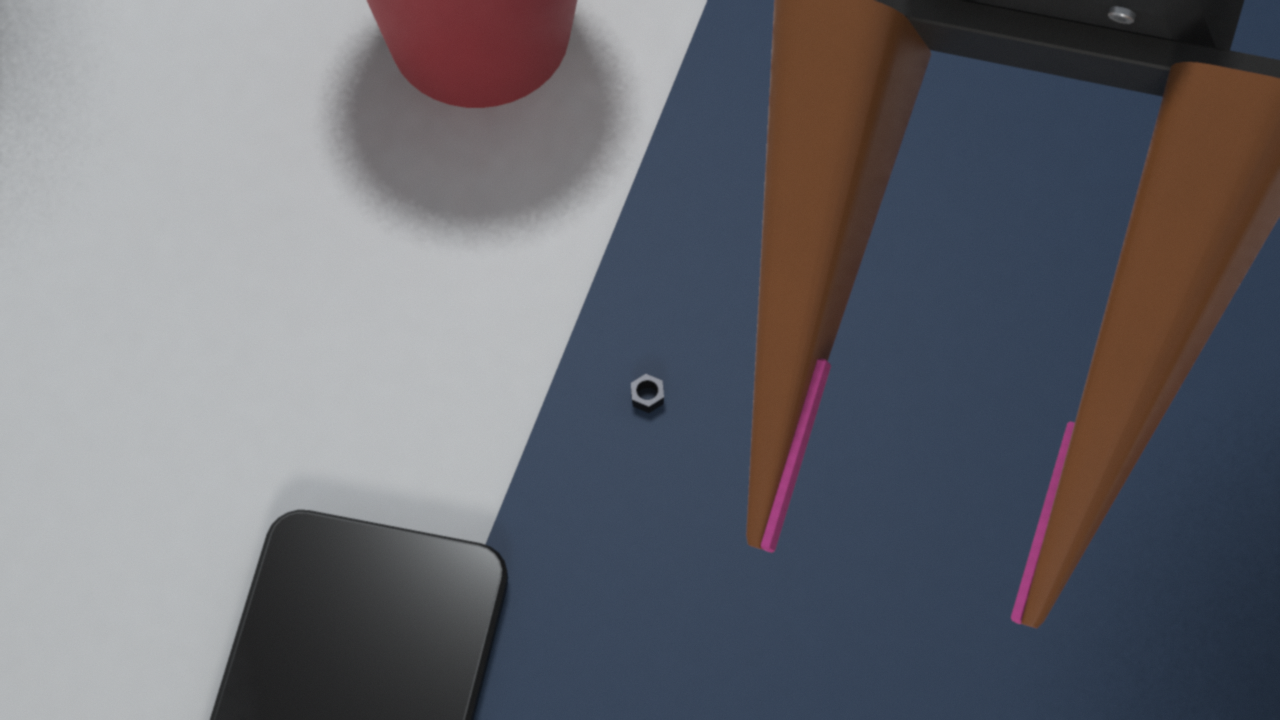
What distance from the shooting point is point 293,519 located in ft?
2.472

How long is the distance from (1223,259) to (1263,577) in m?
0.308

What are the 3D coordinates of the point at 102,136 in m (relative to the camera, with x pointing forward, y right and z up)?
(0.828, -0.174, 0.072)

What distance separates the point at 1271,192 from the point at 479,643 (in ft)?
1.089

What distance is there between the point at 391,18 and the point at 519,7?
4.3 centimetres

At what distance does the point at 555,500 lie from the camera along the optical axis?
765mm

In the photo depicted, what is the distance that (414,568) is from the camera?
746mm

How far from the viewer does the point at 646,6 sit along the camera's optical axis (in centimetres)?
85.0

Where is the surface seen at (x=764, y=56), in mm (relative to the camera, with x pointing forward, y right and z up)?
(839, 41, 99)

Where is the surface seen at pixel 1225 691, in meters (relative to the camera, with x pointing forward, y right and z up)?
(0.734, 0.168, -0.095)

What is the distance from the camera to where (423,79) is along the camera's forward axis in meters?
0.822

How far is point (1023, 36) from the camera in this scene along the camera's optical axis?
48.6 centimetres

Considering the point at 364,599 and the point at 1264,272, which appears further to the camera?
the point at 1264,272

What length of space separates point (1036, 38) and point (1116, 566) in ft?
0.987

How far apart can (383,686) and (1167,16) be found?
34.9cm

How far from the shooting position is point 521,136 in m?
0.826

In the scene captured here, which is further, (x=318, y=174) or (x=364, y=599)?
(x=318, y=174)

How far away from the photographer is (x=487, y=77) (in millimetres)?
811

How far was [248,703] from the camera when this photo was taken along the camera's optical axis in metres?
0.727

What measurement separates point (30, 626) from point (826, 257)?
349 mm
